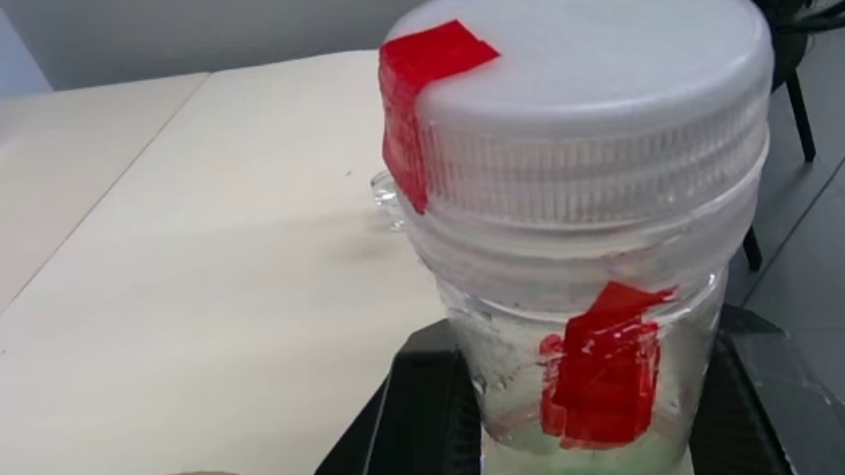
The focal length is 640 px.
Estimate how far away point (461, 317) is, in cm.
6.9
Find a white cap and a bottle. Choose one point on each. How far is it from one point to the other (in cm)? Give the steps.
White cap: at (605, 41), depth ≈ 6.1 cm
Bottle: at (622, 201), depth ≈ 5.5 cm
Offset across the image ≈ 1.6 cm
Depth offset = 6.1 − 5.5 = 0.6 cm
Straight-line distance = √(offset across the image² + depth offset²) = √(1.6² + 0.6²) = 1.7 cm
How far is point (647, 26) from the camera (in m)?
0.06
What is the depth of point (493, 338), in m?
0.07
